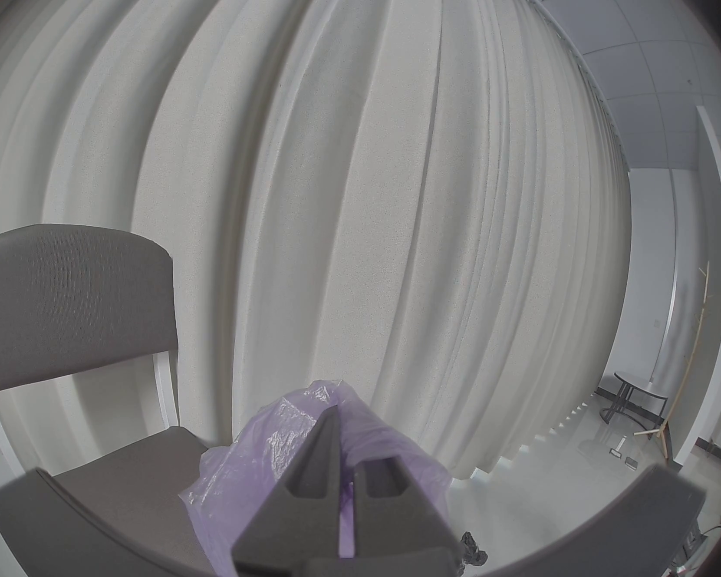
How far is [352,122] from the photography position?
374 millimetres

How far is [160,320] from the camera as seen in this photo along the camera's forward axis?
29.3 centimetres

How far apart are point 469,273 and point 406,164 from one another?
235 mm

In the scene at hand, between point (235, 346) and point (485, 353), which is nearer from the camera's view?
point (235, 346)

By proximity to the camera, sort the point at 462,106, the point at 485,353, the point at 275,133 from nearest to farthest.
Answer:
the point at 275,133, the point at 462,106, the point at 485,353

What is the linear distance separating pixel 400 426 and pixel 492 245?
45.9 cm

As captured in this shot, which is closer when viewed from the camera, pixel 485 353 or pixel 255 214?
pixel 255 214

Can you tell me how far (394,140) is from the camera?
37.4 cm

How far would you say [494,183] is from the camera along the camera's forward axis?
1.376 ft

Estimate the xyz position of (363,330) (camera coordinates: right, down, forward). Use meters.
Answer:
(0.006, 0.077, 0.412)

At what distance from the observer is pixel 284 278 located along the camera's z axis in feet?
1.130

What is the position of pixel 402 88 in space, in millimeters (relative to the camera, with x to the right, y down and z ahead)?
(92, -403, 360)

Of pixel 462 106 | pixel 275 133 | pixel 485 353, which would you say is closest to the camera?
pixel 275 133

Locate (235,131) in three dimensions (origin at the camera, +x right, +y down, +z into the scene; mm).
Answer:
(-198, -259, 286)

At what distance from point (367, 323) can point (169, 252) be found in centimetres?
36.8

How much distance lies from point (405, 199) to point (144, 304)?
0.477m

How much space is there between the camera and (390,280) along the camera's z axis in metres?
0.395

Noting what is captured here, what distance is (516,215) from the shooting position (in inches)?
20.30

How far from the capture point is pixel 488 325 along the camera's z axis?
529 millimetres

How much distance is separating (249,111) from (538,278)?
0.905 metres

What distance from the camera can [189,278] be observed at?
303mm

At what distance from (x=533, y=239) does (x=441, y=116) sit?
18.60 inches
